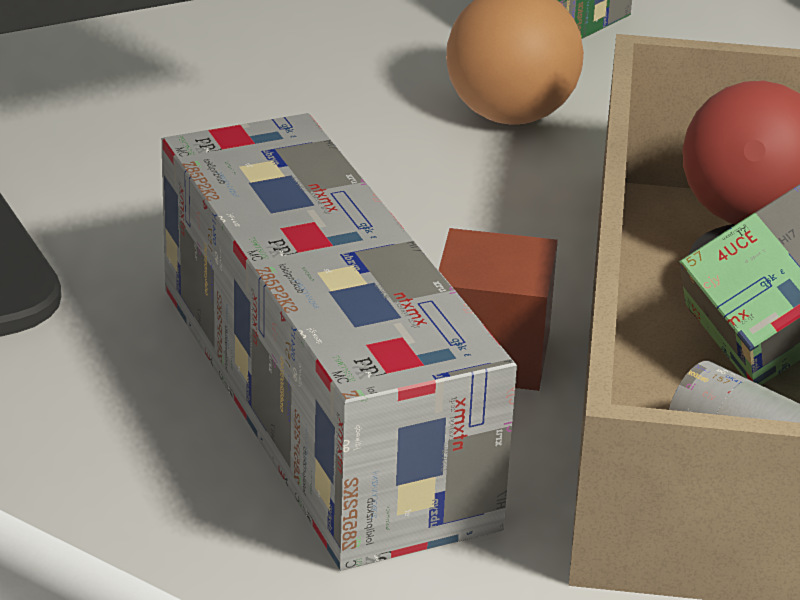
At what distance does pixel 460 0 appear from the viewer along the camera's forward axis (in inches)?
47.14

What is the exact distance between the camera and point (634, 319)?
0.930m

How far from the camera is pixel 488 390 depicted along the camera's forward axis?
2.531 feet

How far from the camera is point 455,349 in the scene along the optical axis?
776 mm

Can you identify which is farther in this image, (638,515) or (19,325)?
(19,325)

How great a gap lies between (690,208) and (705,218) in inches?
0.41

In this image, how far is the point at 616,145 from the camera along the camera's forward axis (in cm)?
90.8

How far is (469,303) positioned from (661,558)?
146 millimetres

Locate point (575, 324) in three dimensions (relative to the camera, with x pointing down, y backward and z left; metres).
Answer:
(0.010, -0.930, -0.074)

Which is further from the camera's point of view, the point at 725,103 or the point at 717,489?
the point at 725,103

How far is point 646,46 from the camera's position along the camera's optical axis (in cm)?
99.0

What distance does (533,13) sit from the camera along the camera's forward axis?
3.413 ft

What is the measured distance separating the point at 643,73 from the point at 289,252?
243 millimetres

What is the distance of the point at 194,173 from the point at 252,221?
0.044 metres

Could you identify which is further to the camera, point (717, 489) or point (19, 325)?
point (19, 325)

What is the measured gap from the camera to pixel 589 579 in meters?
0.784

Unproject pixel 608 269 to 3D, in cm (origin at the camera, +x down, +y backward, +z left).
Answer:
(-1.1, -82.6, -7.8)
